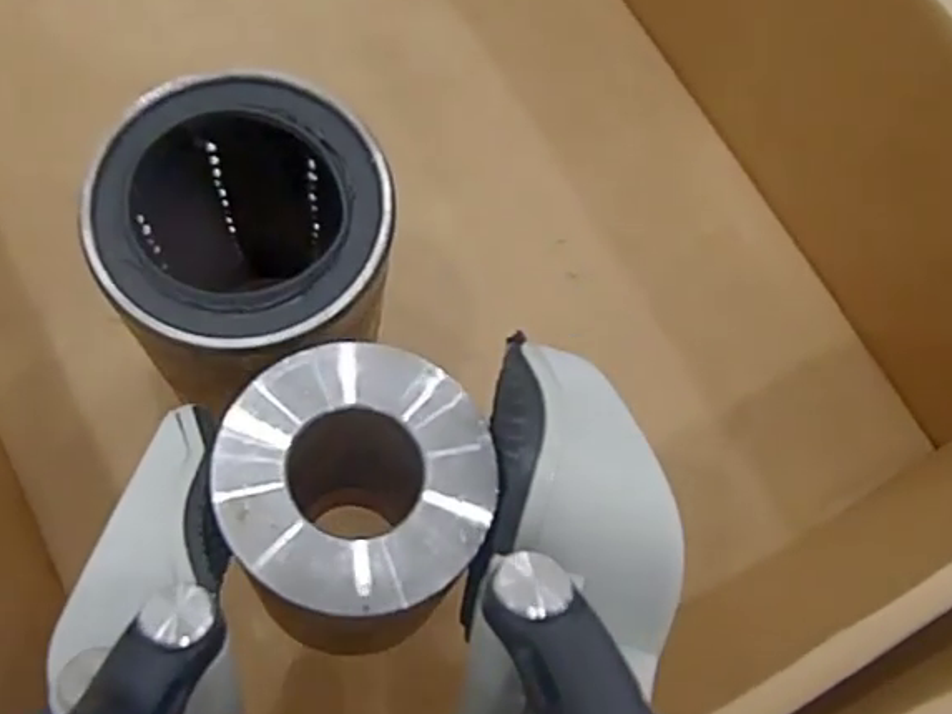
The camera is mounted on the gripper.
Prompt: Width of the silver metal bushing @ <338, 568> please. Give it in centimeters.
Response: 3.8 centimeters

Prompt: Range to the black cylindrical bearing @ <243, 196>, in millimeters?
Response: 141 millimeters

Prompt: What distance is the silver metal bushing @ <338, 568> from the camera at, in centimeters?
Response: 10.2 centimeters

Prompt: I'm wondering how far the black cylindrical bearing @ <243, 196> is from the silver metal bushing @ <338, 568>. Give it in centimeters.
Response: 7.2 centimeters

